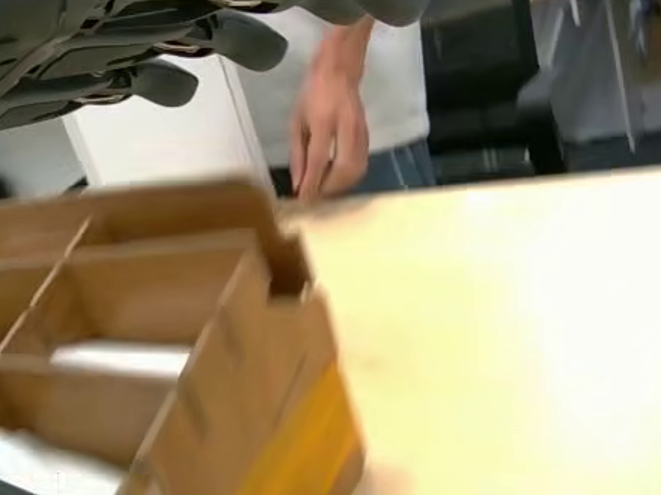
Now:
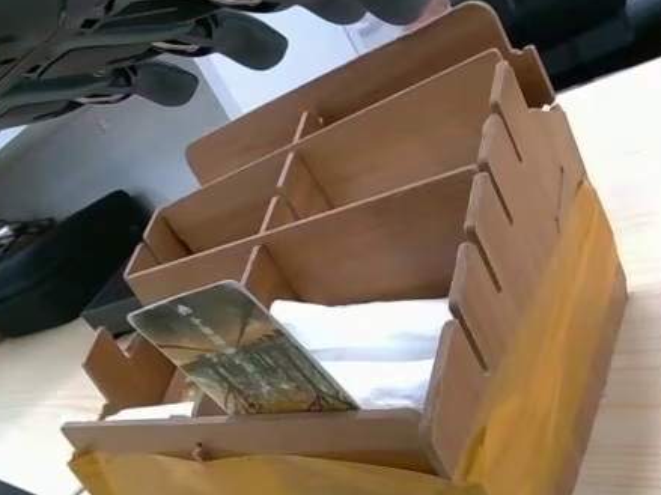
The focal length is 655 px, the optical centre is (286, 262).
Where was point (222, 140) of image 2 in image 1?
[13, 217]
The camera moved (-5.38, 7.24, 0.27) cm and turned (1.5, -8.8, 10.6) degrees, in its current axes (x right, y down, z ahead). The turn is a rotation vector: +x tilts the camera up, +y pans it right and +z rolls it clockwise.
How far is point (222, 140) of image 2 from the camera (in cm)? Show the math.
In image 1: (13, 217)
Lens distortion: small
Without the rotation = (13, 217) rotated by (-1.5, 8.8, -10.6) degrees = (123, 275)
Shift in y = 275 - 140 = 135 px
Pixels from centre = 275 - 262 = 13 px
Depth = (focal length * move down - pixels from centre * move ahead) / shift = (655 * 7.24 - 13 * 0.27) / 135 = (4742.2 - 3.51) / 135 = 4738.69 / 135 = 35.1 cm
